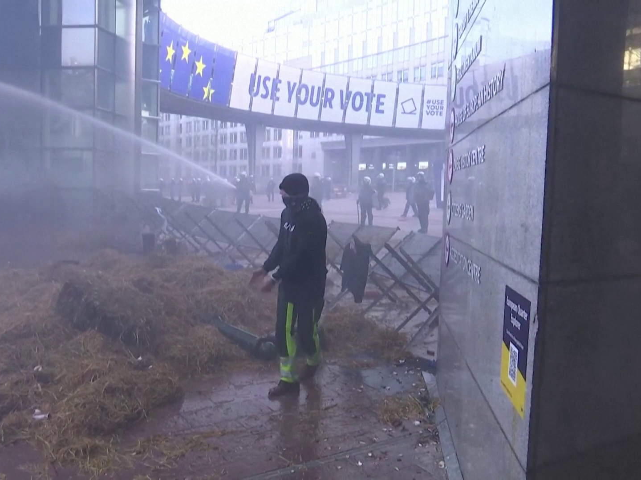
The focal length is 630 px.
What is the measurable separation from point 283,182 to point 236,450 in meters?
2.30

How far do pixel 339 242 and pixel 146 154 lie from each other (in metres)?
12.0

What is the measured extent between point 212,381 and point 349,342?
1.88 m

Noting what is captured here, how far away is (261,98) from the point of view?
32.3m

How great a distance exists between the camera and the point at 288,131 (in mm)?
52203

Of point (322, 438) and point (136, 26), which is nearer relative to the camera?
point (322, 438)

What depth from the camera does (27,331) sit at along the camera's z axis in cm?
604

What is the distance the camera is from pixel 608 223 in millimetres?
2366

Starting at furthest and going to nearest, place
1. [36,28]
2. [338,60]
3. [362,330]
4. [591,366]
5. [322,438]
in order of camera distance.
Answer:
[338,60], [36,28], [362,330], [322,438], [591,366]

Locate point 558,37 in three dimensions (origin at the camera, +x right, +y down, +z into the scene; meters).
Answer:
(0.84, -0.72, 2.24)

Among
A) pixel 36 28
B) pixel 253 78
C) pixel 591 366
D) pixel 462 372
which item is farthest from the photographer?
pixel 253 78

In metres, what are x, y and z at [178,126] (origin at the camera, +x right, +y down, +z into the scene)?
(-14.26, -11.44, 62.67)

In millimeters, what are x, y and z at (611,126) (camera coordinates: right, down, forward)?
(1074, -421, 2343)

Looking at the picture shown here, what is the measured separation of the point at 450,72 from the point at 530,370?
3.23 m

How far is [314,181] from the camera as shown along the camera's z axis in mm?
26923

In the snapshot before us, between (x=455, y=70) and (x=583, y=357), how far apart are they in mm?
2914

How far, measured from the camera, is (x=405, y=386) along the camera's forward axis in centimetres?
573

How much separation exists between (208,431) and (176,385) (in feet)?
2.81

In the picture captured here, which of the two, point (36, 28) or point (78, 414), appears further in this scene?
point (36, 28)

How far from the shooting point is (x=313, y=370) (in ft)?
19.4

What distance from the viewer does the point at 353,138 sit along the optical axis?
40.1m

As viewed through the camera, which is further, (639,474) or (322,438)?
(322,438)

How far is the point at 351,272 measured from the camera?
7.60 meters
